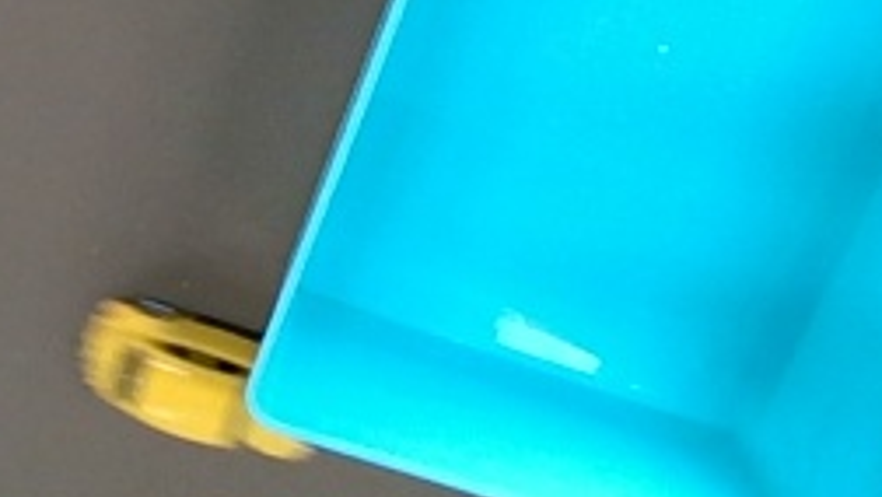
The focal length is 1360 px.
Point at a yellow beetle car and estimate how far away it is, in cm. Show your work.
Pixel: (166, 376)
Opposite edges: (181, 440), (215, 322)
Size in pixels = sqrt((215 - 181)^2 + (440 - 322)^2) = 123 px
Actual size: about 5.2 cm
Distance from the camera = focal length * actual size / size in pixels = 1360 * 5.2 / 123 = 57.5 cm
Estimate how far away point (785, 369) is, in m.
0.583
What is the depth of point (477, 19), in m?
0.551
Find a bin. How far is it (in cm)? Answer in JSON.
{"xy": [747, 12], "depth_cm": 54.7}
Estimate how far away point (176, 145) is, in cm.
57.2
